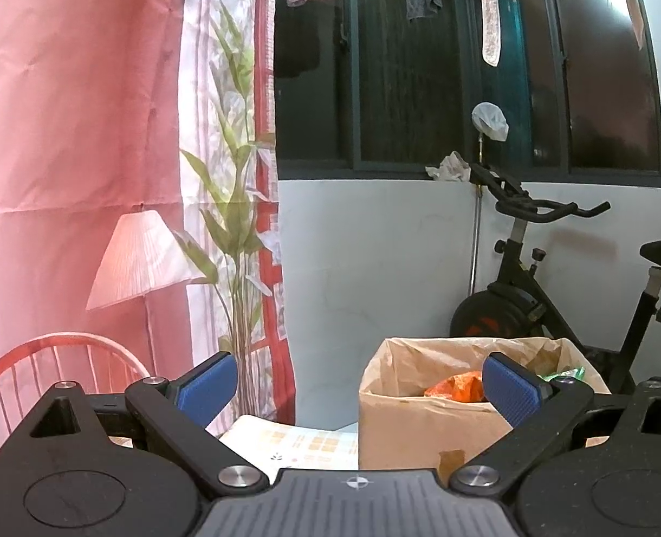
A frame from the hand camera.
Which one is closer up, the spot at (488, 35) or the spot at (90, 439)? The spot at (90, 439)
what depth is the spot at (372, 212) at Around 1519 mm
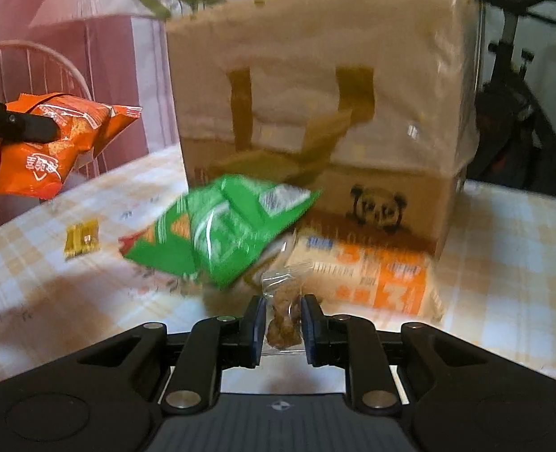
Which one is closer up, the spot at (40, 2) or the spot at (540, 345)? The spot at (540, 345)
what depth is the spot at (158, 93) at Around 666 mm
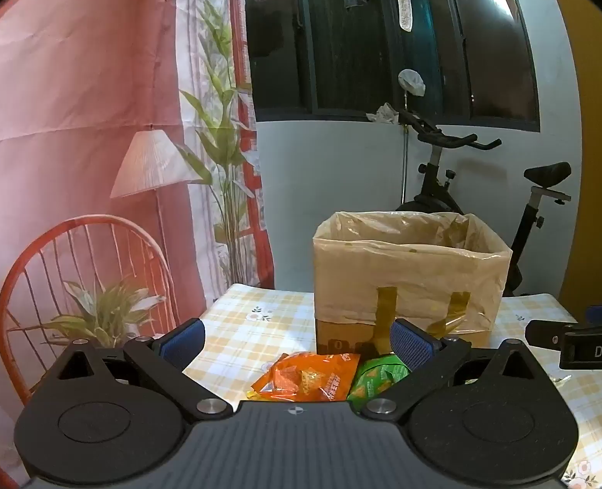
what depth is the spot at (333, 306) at Around 432 mm
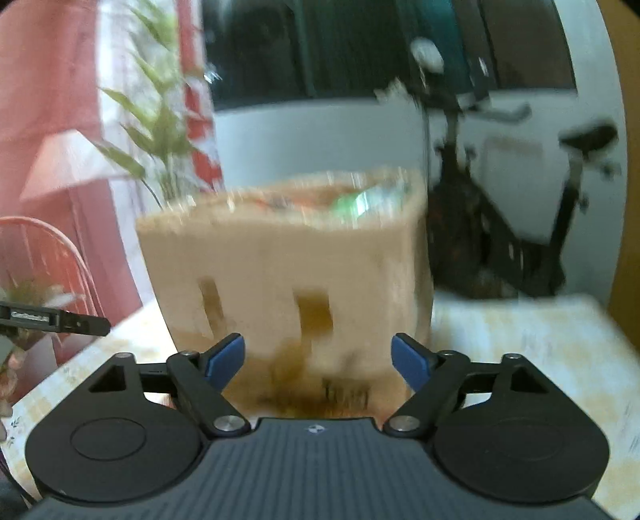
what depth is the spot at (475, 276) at Around 1240 mm
